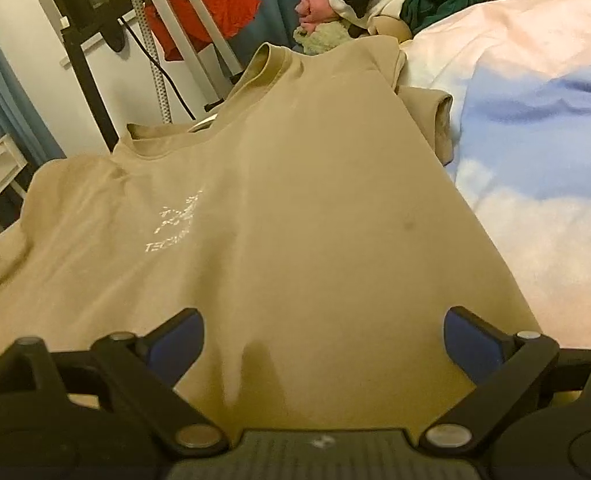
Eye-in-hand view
The range from the camera to the point at column 206, row 246 is 0.26 m.
The distance separating the point at column 365, row 380 and the point at column 206, row 246 is roughly 0.14 m.
Looking through the camera, the point at column 385, row 388 is about 0.15 m away.
The difference in camera distance, the point at column 107, row 123 minus the point at column 365, row 380, is 0.83 m.
The point at column 243, row 229 has a depth from the camera of 0.25 m.
